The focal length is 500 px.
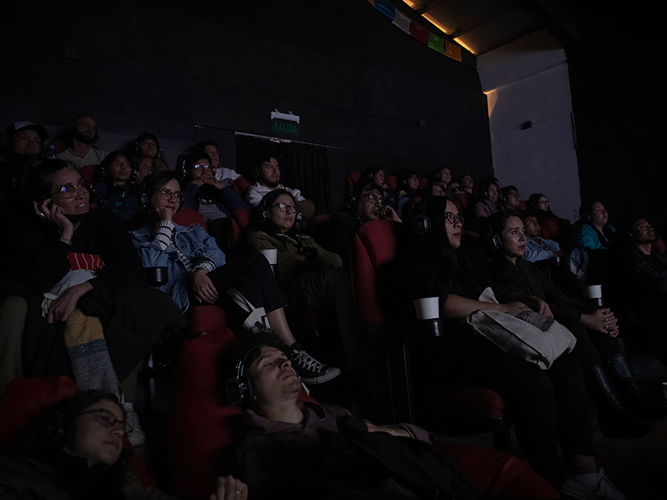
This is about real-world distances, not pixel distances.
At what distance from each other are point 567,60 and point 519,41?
3.28 feet

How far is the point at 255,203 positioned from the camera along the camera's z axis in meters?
3.83

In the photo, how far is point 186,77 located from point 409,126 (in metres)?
3.16

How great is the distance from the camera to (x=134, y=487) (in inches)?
51.0

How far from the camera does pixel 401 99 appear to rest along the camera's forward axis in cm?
689

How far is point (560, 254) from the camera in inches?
160

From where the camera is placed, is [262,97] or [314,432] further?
[262,97]

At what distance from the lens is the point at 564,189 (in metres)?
6.97

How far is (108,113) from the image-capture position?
4.47 metres

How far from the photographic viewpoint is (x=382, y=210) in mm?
3466

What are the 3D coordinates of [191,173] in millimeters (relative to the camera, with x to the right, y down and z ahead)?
(-1107, -596, 3937)

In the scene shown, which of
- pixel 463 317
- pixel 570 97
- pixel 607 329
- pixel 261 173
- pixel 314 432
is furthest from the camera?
pixel 570 97

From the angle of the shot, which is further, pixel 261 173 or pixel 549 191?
pixel 549 191

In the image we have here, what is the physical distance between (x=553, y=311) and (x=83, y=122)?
363 centimetres

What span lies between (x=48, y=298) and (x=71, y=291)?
78 mm

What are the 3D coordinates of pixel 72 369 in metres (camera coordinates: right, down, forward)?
(-0.87, 0.40, 1.70)

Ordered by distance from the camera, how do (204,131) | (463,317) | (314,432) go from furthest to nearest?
(204,131), (463,317), (314,432)

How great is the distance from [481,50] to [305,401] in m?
7.89

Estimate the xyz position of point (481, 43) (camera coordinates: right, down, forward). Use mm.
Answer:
(2400, -3349, 7918)

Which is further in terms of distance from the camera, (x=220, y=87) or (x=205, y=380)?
(x=220, y=87)

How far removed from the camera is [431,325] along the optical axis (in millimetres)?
1609

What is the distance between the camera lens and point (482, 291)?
6.82 ft

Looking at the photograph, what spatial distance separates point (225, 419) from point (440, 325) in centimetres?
74
